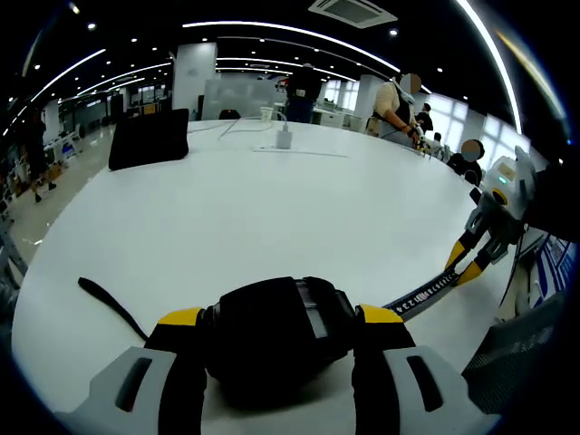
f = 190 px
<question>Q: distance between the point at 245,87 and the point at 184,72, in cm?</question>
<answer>427.4</answer>
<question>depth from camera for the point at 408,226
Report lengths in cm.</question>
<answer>30.5</answer>
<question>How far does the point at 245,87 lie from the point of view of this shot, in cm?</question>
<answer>97.6</answer>
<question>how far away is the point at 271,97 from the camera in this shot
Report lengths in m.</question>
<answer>1.039</answer>
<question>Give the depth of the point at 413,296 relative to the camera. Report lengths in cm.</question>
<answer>17.2</answer>
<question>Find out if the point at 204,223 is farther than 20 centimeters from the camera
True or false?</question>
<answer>true</answer>
